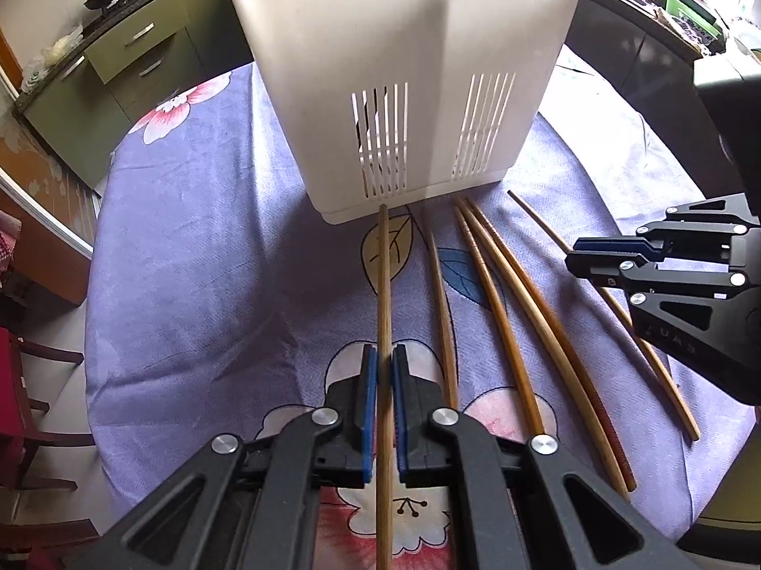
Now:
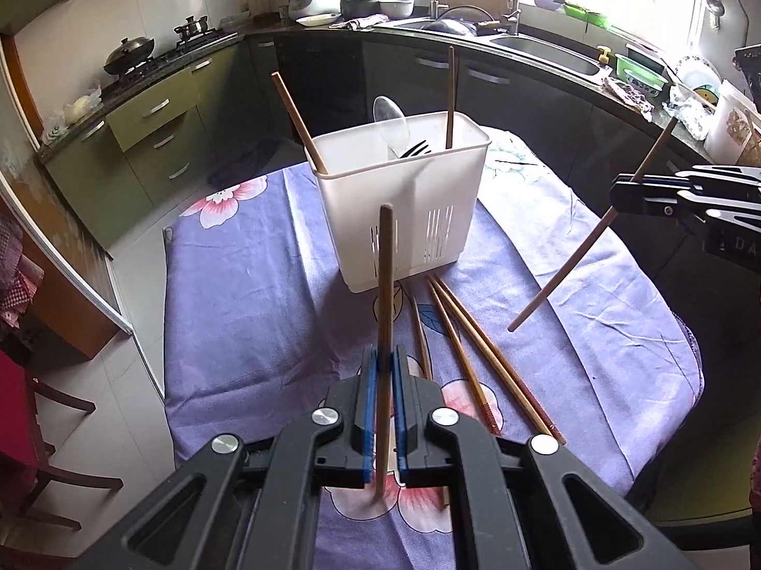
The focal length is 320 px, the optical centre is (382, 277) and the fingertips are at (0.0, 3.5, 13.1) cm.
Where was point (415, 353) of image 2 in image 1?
[430, 336]
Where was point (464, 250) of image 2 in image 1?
[514, 165]
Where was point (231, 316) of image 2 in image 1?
[153, 264]
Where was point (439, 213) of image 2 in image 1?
[490, 84]
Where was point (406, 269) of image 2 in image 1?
[419, 187]
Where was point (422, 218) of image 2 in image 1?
[456, 87]
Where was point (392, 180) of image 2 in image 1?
out of view
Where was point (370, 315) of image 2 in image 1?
[357, 267]
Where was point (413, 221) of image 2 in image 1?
[439, 92]
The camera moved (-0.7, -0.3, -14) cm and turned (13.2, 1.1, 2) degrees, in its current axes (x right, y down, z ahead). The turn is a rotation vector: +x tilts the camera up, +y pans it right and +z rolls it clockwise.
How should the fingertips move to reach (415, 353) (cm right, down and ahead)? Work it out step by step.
In image 1: (430, 336)
Lens distortion: small
Without the rotation = (430, 336) rotated by (-13.2, -1.1, -2) degrees = (430, 415)
Shift in y = 415 - 353 = 62 px
Pixels from centre = 415 - 277 = 138 px
Depth = (focal length · move down - pixels from centre · move ahead) / shift = (320 · (-0.3) - 138 · (-14)) / 62 = (-96 - (-1932)) / 62 = 1836 / 62 = 29.6 cm
Right of the camera ≈ 3.1 cm
Down from the camera ≈ 7.2 cm
Offset = (right, down, depth) - fingertips = (3.1, 7.2, 29.6) - (0.0, 3.5, 13.1) = (3.1, 3.7, 16.5) cm
Is that point where the fingertips would close? no
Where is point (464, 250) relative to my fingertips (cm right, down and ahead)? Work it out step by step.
In image 1: (514, 165)
Lens distortion: too large to triangulate
Depth ≈ 36.9 cm
Right of the camera ≈ 9.7 cm
Down from the camera ≈ -3.2 cm
Offset = (right, down, depth) - fingertips = (9.7, -3.2, 36.9) - (0.0, 3.5, 13.1) = (9.7, -6.7, 23.8) cm
Is that point where the fingertips would close? no
